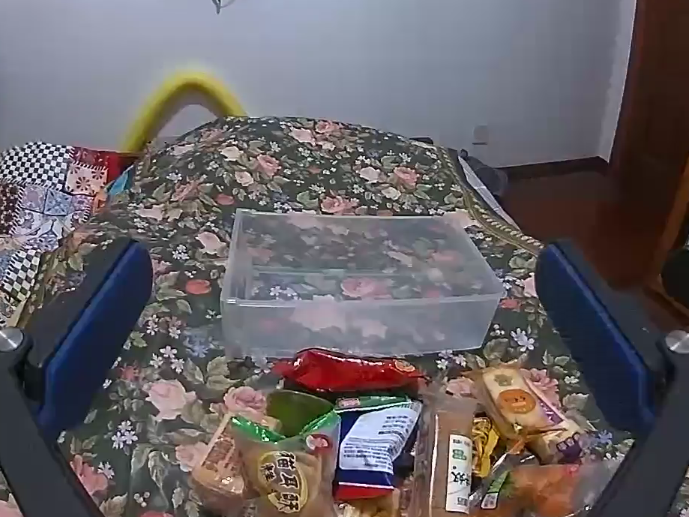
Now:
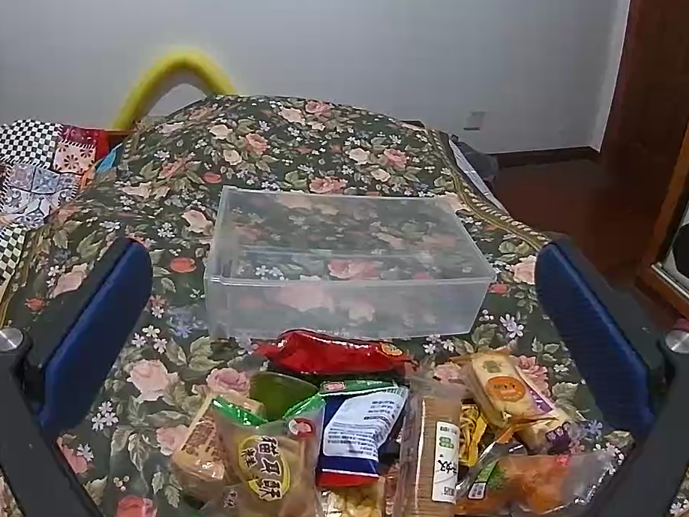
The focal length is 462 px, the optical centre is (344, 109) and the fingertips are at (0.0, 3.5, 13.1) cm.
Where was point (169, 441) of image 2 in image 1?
[188, 458]
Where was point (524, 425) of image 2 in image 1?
[535, 436]
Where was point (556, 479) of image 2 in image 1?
[567, 487]
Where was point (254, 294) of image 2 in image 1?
[269, 314]
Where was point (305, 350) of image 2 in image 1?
[320, 368]
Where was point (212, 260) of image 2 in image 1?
[227, 281]
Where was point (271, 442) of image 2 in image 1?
[289, 457]
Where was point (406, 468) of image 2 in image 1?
[420, 480]
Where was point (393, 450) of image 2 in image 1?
[407, 463]
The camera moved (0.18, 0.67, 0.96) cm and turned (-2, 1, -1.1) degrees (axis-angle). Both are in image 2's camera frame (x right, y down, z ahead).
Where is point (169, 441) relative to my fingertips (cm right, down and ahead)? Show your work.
Same point in image 1: (188, 458)
Lens distortion: too large to triangulate
Estimated depth ≈ 24.9 cm
Right of the camera ≈ -12.5 cm
Down from the camera ≈ 23.7 cm
Offset = (right, down, depth) - fingertips = (-12.5, 23.7, 24.9) - (0.0, 3.5, 13.1) = (-12.5, 20.2, 11.8) cm
If I closed now, would that point be between the fingertips? no
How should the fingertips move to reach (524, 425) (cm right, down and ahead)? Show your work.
Same point in image 1: (535, 436)
Lens distortion: too large to triangulate
Estimated depth ≈ 25.5 cm
Right of the camera ≈ 12.9 cm
Down from the camera ≈ 22.6 cm
Offset = (right, down, depth) - fingertips = (12.9, 22.6, 25.5) - (0.0, 3.5, 13.1) = (12.9, 19.1, 12.4) cm
If I closed now, would that point be between the fingertips? no
